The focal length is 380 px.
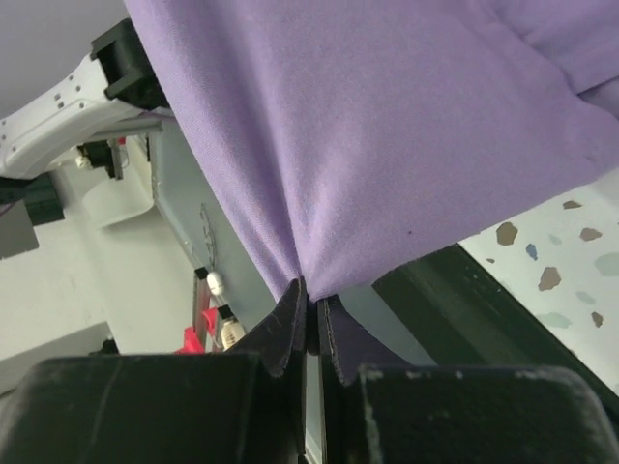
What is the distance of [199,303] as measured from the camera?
3.101 feet

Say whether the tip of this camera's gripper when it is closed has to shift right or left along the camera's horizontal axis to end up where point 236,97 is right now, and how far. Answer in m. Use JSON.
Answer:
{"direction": "left", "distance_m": 0.037}

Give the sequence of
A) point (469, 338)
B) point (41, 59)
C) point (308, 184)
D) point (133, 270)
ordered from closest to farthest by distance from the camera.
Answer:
point (308, 184)
point (469, 338)
point (41, 59)
point (133, 270)

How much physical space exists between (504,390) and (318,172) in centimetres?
13.7

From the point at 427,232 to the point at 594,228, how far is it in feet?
0.44

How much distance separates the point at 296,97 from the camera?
0.18m

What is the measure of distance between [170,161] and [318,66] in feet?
2.39

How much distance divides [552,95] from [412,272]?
183 mm

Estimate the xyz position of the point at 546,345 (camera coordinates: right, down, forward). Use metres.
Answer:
(0.165, 0.077, 0.270)

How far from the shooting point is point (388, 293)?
38.3cm

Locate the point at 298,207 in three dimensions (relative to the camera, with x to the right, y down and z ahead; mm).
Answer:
(-8, -12, 153)

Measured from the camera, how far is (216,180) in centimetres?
17.2

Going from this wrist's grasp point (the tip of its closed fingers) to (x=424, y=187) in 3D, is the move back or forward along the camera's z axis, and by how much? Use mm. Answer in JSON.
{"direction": "forward", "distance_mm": 22}

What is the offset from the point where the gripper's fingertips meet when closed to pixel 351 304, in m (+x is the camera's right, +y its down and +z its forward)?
(0.041, 0.058, 0.291)

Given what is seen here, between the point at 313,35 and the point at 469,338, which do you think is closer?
the point at 313,35

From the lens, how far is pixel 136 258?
10.225 feet

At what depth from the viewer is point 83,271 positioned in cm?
292.1

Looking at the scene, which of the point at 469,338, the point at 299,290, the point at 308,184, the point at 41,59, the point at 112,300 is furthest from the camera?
the point at 112,300

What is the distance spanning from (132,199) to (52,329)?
1.22 m

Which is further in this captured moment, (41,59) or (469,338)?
(41,59)

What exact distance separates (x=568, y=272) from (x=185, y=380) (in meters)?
0.28

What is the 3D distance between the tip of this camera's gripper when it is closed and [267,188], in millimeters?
46

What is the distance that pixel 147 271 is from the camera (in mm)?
3073

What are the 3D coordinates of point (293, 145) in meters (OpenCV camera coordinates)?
(-0.011, -0.041, 0.169)

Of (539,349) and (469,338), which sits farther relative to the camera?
(469,338)

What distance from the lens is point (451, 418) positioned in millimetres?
30

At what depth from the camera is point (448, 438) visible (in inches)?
1.16
